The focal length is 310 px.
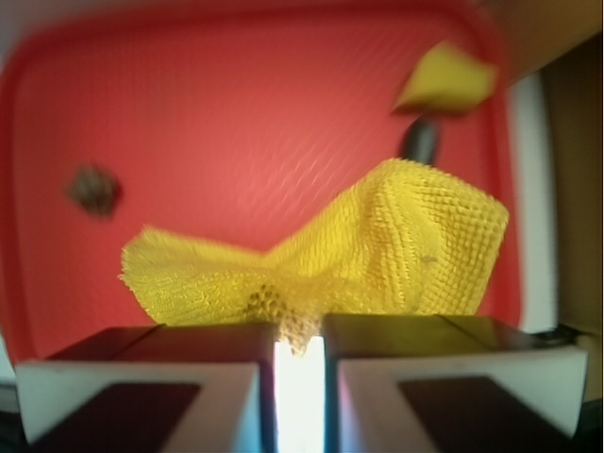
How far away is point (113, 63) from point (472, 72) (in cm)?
26.4

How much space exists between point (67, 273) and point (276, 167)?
0.181 metres

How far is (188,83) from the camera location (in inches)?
8.96

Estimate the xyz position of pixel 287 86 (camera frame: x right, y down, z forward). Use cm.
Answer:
(0.0, -10.8, 22.9)

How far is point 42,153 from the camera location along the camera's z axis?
22.8 centimetres

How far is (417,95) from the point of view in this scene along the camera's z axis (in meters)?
0.216

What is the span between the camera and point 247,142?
0.755 feet

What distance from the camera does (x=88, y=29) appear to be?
222mm

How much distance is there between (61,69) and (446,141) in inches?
11.96

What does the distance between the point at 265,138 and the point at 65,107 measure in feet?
0.516

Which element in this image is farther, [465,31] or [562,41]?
[465,31]

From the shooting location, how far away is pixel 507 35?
21.7 centimetres

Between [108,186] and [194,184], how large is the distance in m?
0.062

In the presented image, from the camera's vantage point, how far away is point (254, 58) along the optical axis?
22.8 cm

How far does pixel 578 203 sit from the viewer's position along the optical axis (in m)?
0.224

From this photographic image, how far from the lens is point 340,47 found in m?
0.228

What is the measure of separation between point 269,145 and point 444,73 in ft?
0.437

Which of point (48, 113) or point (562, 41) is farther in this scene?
point (48, 113)

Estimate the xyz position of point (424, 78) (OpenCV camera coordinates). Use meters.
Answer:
(0.095, -0.106, 0.210)

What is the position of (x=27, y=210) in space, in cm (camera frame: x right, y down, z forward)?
(-20.3, -1.6, 22.9)
